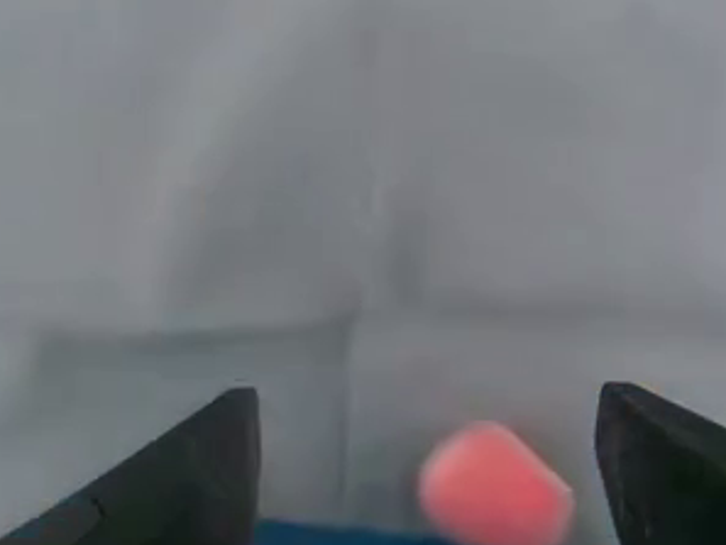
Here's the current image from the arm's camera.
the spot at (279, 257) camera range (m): 0.18
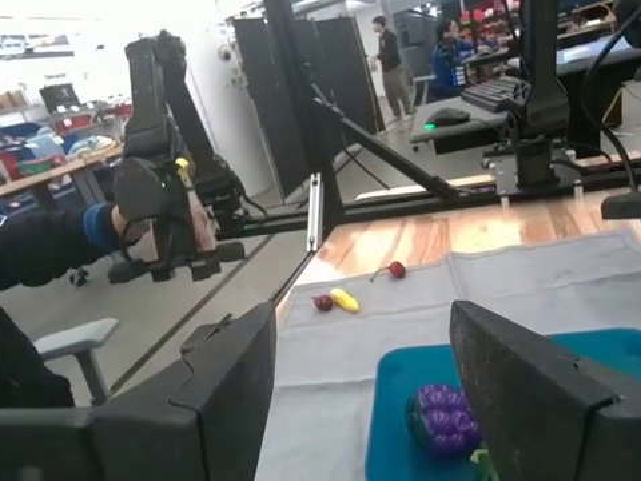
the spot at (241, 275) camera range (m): 2.90
